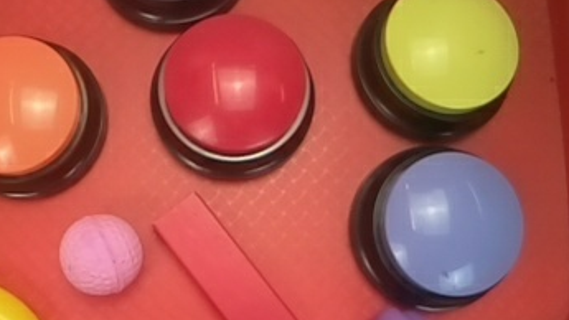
> If I'm looking through this camera, how far away is the red button at pixel <233, 83>? Give it in cm. Roughly is fine. Spell it out.
Twenty-six centimetres
> Any idea how wide the red button at pixel <233, 83> is? Give it in cm. Roughly is fine. Spell it out.
Eight centimetres
